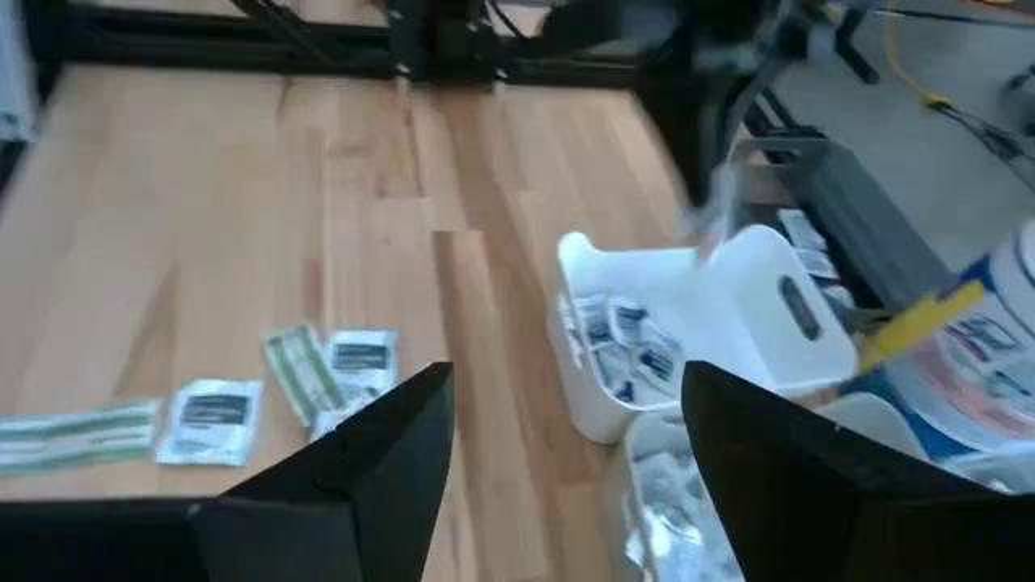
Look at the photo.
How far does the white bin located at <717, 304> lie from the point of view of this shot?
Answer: 46 centimetres
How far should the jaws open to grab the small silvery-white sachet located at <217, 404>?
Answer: 5 centimetres
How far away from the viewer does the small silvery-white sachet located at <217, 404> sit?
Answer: 33 centimetres
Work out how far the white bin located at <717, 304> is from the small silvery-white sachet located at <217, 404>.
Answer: 39 centimetres
